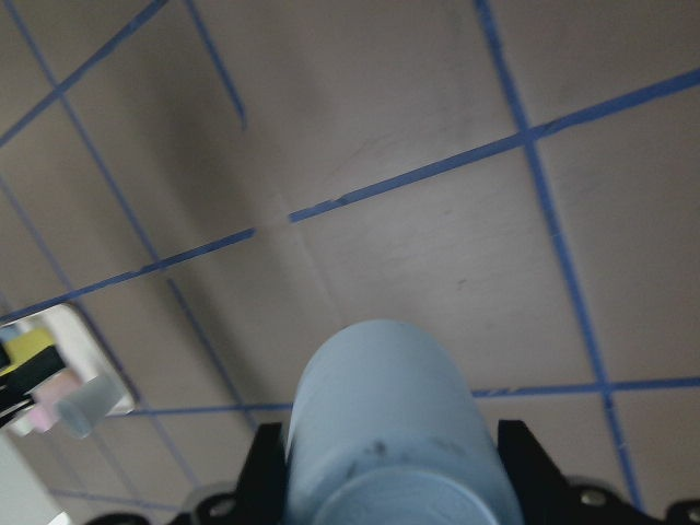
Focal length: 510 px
Operator: Please tell me the depth of the spot at x=131, y=473 as seen from the camera. In inches, please. Round it.
Robot: Approximately 41 inches.
Operator: quick q: the spot at x=587, y=253 farther from cam than the spot at x=655, y=129? Write 1 for yes and 0 for no.
Robot: 1
Operator: In this image, which is closer: the spot at x=648, y=30 or the spot at x=139, y=154?
Robot: The spot at x=648, y=30.
Operator: What depth does the camera see the spot at x=570, y=264 at? In inches, please. Round it.
Robot: Approximately 17 inches.
Operator: Find the depth of the spot at x=518, y=411. In inches, please. Round it.
Robot: Approximately 20 inches.
Operator: how far the spot at x=131, y=473 from the spot at x=648, y=30
In inches, please. Round it.
Robot: Approximately 44 inches.
